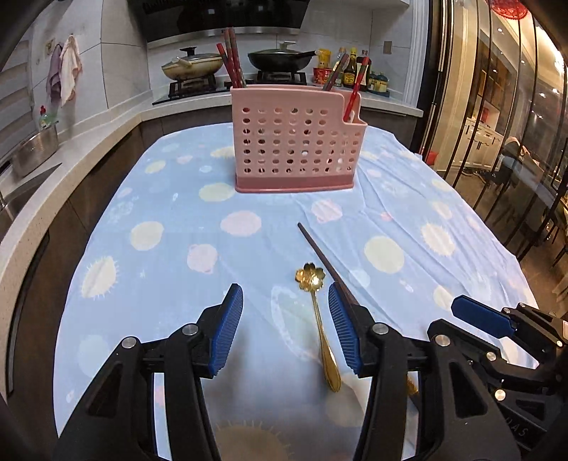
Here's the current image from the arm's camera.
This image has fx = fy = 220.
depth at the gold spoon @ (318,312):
0.180 meters
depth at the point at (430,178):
0.395 meters
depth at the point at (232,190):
0.307 meters
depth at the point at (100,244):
0.215 meters
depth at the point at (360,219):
0.273 meters
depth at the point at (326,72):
1.011 meters
